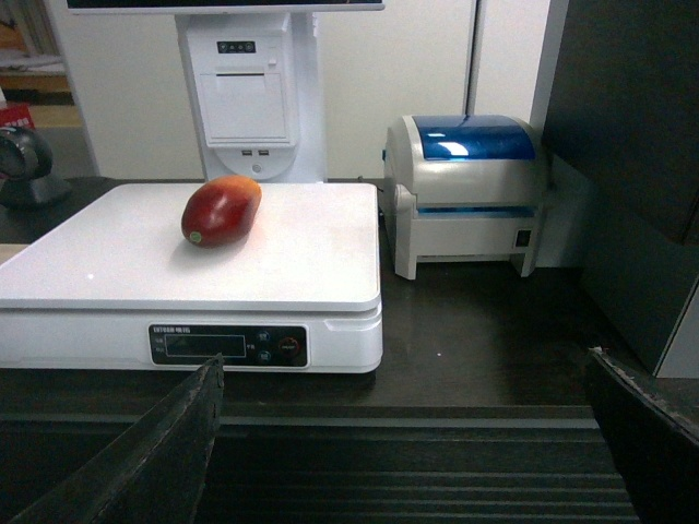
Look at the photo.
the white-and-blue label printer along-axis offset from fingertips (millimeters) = 394
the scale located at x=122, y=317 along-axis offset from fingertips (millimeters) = 215
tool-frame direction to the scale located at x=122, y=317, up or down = down
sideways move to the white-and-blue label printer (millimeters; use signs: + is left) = -103
